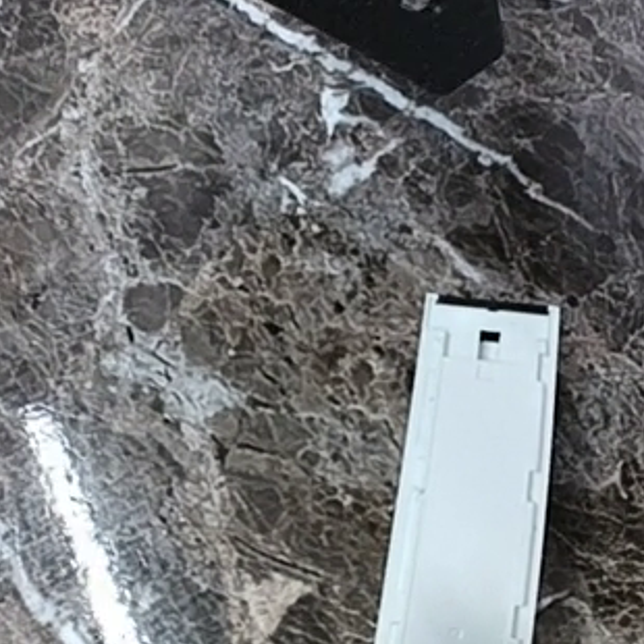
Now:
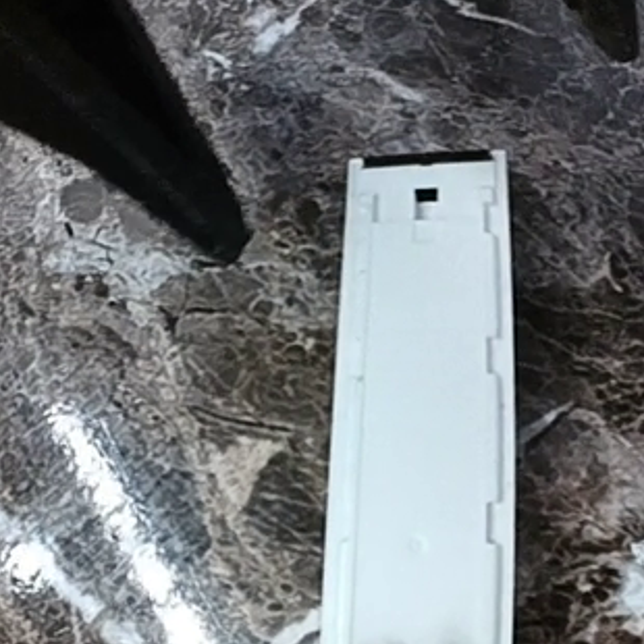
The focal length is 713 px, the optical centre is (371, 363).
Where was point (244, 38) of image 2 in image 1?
[320, 173]
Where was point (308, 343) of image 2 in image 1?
[346, 500]
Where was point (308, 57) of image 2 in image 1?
[380, 210]
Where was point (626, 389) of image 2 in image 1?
[614, 586]
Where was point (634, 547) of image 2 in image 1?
out of view
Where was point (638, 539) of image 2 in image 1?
out of view
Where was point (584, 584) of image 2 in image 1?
out of view
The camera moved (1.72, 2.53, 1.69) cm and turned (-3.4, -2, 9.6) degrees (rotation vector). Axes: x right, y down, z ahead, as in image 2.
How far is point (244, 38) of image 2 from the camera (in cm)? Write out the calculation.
Same point in image 1: (320, 173)
Lens distortion: too large to triangulate
Depth ≈ 17.9 cm
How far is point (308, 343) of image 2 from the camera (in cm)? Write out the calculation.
Same point in image 1: (346, 500)
Lens distortion: small
Corrected for the turn = (346, 500) rotated by (3.4, 2, -9.6) degrees = (390, 457)
Disparity in y = 457 − 343 = 114 px
Pixels from centre = 457 − 363 = 94 px
Depth = (focal length × move down − pixels from centre × move ahead) / disparity = (713 × 2.53 − 94 × 1.69) / 114 = (1803.89 − 158.86) / 114 = 1645.03 / 114 = 14.4 cm
